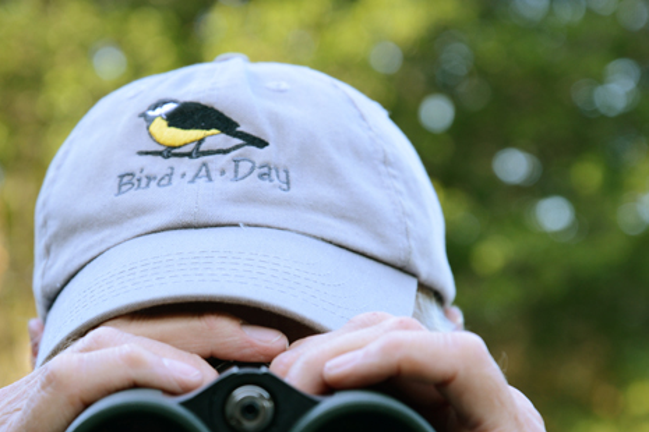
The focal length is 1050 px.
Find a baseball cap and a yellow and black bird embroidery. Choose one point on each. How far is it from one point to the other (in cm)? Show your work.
Baseball cap: pixel (235, 201), depth ≈ 42.7 cm
Yellow and black bird embroidery: pixel (191, 128), depth ≈ 44.3 cm
Offset in the image plane ≈ 3.7 cm
Depth offset = 44.3 - 42.7 = 1.6 cm
Distance = √(offset in the image plane² + depth offset²) = √(3.7² + 1.6²) = 4.0 cm
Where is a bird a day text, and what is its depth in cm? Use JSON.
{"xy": [205, 176], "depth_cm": 43.1}
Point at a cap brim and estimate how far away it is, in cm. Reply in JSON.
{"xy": [229, 280], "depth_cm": 40.1}
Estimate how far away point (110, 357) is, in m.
0.367
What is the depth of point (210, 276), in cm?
40.2
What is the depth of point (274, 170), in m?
0.435
